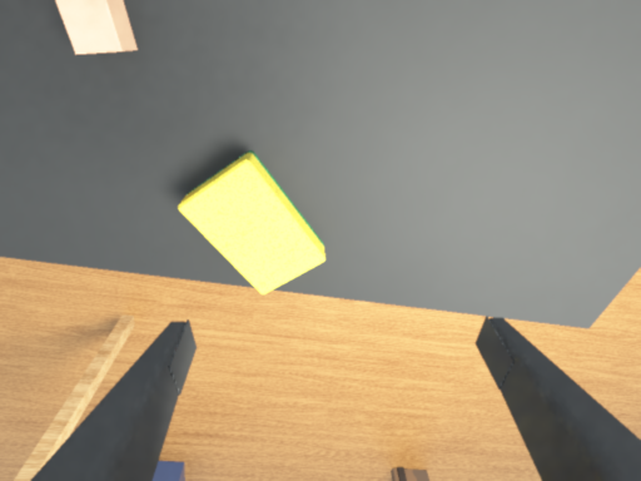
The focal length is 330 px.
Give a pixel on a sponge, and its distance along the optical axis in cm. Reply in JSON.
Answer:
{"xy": [253, 223], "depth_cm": 28.5}

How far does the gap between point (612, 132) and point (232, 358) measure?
5.561 ft

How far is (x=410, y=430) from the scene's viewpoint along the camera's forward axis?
2073 millimetres

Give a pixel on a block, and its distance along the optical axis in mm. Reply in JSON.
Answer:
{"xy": [97, 25], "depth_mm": 211}

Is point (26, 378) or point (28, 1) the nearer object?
point (28, 1)

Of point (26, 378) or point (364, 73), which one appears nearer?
point (364, 73)

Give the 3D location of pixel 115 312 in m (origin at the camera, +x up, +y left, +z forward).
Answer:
(-0.320, 0.910, 1.487)

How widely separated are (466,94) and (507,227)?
140mm

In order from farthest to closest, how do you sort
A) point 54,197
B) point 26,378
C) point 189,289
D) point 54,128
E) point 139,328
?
point 26,378
point 139,328
point 189,289
point 54,197
point 54,128

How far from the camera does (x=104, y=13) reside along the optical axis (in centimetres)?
20.7

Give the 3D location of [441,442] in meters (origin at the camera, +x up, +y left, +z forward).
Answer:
(-1.307, -0.781, 2.163)

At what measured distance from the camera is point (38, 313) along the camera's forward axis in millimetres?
1474

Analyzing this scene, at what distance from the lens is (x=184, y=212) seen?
0.277 meters

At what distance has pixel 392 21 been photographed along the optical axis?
0.776 ft

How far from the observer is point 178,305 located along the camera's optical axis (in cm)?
147.7

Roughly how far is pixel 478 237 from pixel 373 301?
128mm

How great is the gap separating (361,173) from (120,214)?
222 mm

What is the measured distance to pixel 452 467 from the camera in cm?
234.4

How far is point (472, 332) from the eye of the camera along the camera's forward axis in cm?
163.6
